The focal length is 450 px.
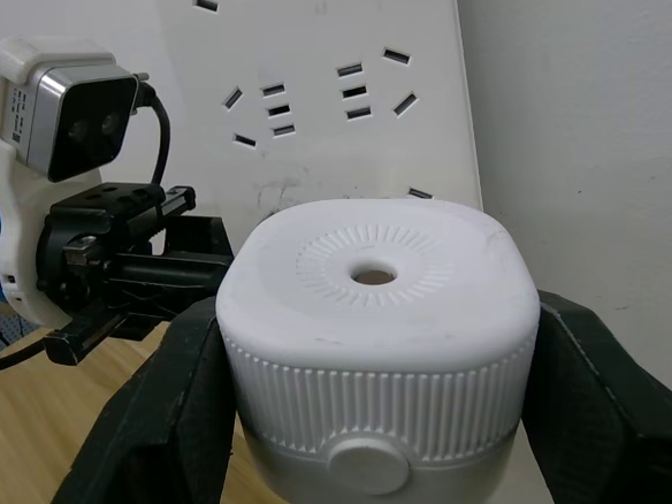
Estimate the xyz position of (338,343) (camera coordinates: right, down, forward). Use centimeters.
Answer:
(0.0, 1.3, 6.5)

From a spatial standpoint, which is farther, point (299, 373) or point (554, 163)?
point (554, 163)

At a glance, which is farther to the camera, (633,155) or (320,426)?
(633,155)

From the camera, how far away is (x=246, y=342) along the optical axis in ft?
0.23

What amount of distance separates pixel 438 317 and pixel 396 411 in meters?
0.02

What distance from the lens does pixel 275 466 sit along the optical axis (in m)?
0.08

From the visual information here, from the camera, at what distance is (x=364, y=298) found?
0.249 feet

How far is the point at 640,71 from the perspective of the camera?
13.0 centimetres

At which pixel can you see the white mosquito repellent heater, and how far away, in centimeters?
(376, 323), 6.8 centimeters

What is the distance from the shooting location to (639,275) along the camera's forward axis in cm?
16.1

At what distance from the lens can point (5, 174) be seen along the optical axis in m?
0.15

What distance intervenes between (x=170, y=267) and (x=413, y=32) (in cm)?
11.0

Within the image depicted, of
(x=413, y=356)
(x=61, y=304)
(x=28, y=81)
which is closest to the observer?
(x=413, y=356)

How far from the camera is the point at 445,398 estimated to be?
66 millimetres

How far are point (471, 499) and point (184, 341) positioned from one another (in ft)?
0.18

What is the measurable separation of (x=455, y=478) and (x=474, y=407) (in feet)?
0.05

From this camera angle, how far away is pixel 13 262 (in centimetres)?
16.0

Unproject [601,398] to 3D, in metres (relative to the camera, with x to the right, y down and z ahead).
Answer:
(0.037, 0.021, 0.063)
